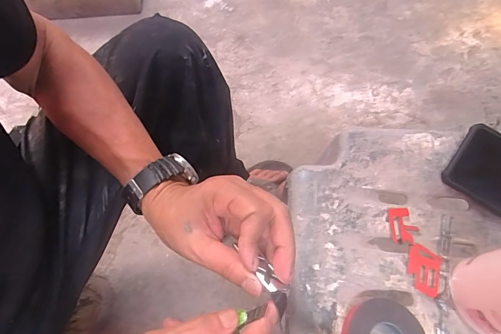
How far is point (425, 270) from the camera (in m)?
0.347
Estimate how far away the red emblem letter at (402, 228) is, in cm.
36.3
